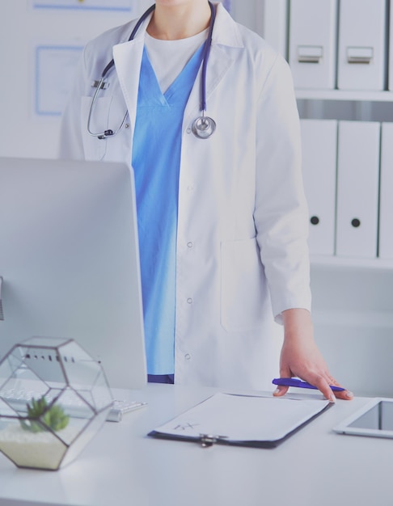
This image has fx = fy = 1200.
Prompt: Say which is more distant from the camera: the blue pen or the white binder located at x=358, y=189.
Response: The white binder.

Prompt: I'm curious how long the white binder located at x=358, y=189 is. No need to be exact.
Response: 1 ft.

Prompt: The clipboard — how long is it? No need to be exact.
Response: 1 ft.

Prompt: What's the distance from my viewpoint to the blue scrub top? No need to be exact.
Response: 8 ft.

